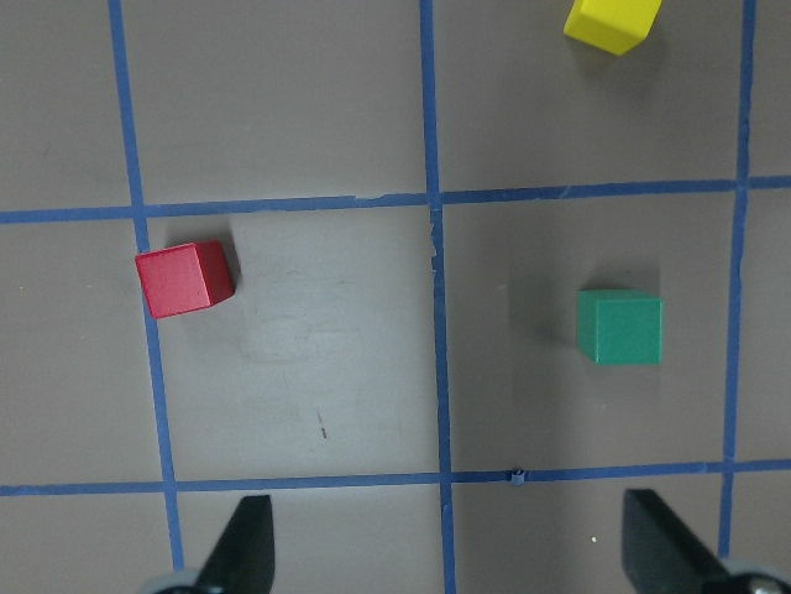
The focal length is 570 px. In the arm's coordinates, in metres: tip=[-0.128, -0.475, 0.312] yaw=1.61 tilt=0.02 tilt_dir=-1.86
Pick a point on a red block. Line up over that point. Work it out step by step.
Red block: pixel (186, 277)
Spot straight below the gripper: (422, 327)
Error right in the image ~ -0.173 m
Error up in the image ~ 0.049 m
Image right, in the arm's axes = (cos(yaw), sin(yaw)) = (cos(1.61), sin(1.61)) = (-0.039, 0.999)
Image up, in the arm's axes = (-sin(yaw), cos(yaw)) = (-0.999, -0.039)
Move = error right * image right + error up * image up = -0.173 * (-0.039, 0.999) + 0.049 * (-0.999, -0.039) = (-0.042, -0.175) m
New position = tip + move = (-0.128, -0.475) + (-0.042, -0.175) = (-0.170, -0.650) m
Length of the move = sqrt((-0.042)**2 + (-0.175)**2) = 0.180 m
Lined up to begin with (within 0.02 m)? 0.180 >= 0.02, so no
